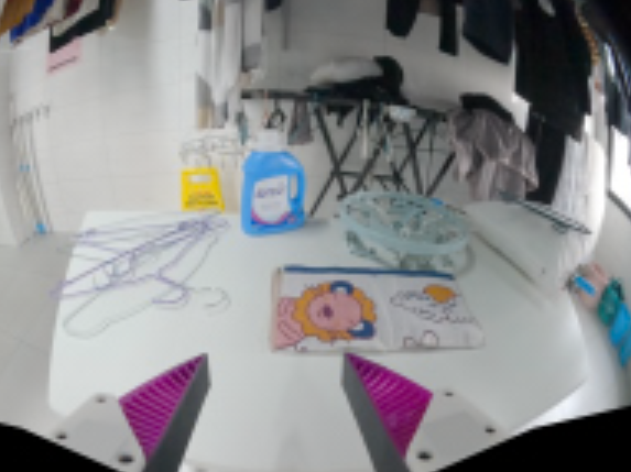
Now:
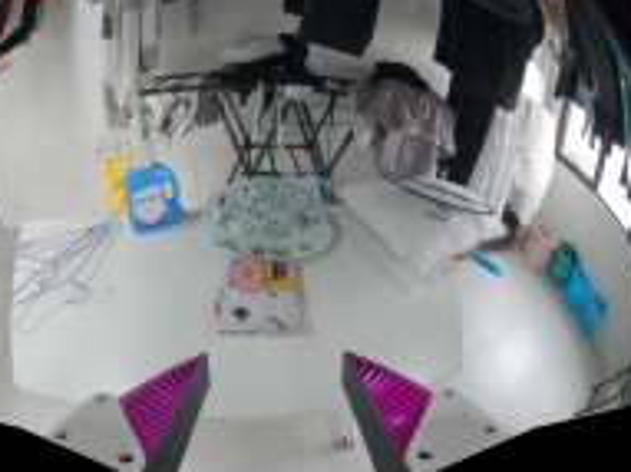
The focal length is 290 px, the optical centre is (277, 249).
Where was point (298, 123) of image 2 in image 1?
[388, 153]
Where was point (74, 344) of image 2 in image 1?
[165, 359]
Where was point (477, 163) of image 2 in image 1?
[554, 196]
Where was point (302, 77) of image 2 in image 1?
[401, 101]
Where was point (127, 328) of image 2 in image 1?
[254, 342]
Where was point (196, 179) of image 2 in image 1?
hidden
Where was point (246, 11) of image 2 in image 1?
[336, 32]
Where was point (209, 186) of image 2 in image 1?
hidden
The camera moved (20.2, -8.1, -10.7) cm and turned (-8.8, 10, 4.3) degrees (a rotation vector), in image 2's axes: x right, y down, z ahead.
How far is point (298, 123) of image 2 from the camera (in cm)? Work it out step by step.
Match in image 1: (388, 153)
Lens distortion: too large to triangulate
Depth by eye ≈ 169.0 cm
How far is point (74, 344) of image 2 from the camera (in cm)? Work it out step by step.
Match in image 1: (165, 359)
Lens distortion: too large to triangulate
Depth by eye ≈ 44.1 cm
